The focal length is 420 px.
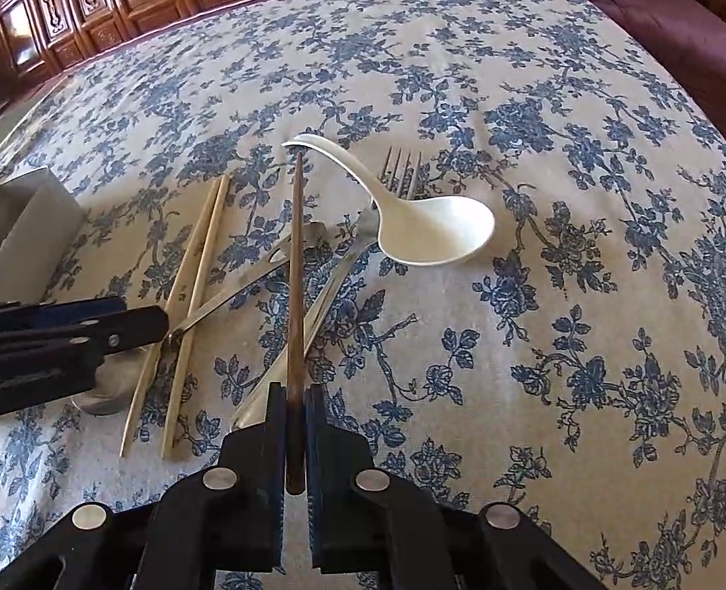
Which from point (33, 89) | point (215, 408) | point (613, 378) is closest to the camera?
point (613, 378)

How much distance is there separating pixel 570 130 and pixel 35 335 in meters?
0.32

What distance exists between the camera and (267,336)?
197 millimetres

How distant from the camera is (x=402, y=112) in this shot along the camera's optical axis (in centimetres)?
28.6

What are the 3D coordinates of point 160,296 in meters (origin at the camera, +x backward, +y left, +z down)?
(-0.224, 0.118, 0.001)

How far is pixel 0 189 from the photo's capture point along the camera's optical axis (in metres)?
0.27

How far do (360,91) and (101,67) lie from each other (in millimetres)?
614

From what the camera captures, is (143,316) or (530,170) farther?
(530,170)

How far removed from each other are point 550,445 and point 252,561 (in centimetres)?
12.7

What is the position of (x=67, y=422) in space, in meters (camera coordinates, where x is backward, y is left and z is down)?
(-0.183, 0.162, 0.073)

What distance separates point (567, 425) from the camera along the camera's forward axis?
0.15 m

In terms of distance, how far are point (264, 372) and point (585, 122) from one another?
271mm

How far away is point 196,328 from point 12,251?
163mm

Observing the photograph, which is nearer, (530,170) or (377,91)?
(530,170)

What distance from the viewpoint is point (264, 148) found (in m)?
0.29

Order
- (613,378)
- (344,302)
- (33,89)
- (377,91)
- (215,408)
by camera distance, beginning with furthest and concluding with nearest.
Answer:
(33,89)
(377,91)
(344,302)
(215,408)
(613,378)

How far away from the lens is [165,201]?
277 millimetres

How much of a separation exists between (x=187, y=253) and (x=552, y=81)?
12.25 inches

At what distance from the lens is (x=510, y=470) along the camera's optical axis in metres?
0.14

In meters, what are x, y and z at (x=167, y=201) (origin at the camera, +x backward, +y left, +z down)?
(-0.276, 0.142, -0.070)

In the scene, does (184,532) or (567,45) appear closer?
(184,532)

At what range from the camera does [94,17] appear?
3.483ft

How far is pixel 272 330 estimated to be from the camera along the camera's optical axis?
0.651 ft
